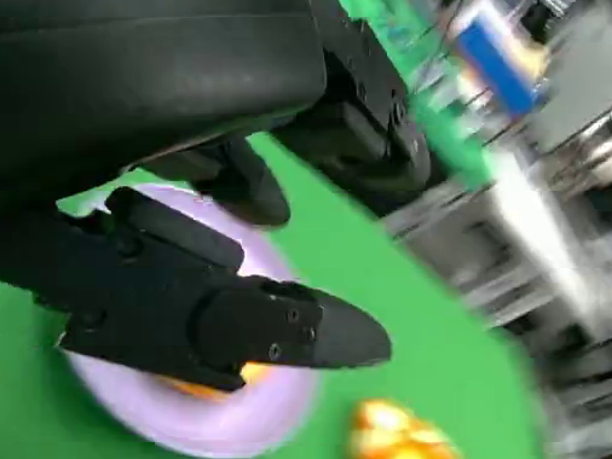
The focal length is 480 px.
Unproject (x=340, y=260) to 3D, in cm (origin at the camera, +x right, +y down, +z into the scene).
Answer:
(3.7, 3.3, 50.2)

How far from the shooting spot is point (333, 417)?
0.363m

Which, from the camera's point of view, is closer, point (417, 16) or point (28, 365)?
point (28, 365)

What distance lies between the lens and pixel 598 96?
3.916ft

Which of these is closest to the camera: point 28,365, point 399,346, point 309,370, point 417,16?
point 28,365

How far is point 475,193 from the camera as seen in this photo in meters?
0.991

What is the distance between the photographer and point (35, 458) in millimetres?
221

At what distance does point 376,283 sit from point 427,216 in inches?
21.93

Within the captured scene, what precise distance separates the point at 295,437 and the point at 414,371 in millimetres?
189

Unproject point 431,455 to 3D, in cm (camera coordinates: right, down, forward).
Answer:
(9.5, 17.3, 35.5)

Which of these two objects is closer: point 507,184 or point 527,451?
point 527,451

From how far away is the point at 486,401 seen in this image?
0.543m

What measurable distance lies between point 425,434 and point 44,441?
0.914 feet

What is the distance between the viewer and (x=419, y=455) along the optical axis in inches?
13.60

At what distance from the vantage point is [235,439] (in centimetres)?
29.0

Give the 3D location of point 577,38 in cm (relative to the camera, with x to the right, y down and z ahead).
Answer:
(81.4, -57.9, 137.2)

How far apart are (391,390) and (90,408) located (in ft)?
0.883

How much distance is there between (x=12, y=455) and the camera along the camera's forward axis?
0.708ft

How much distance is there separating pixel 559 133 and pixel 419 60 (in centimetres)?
48.8

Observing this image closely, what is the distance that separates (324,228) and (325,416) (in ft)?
0.698

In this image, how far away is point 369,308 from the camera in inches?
19.13

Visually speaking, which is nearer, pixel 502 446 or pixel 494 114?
pixel 502 446

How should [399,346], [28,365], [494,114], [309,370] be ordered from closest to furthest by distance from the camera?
[28,365] < [309,370] < [399,346] < [494,114]
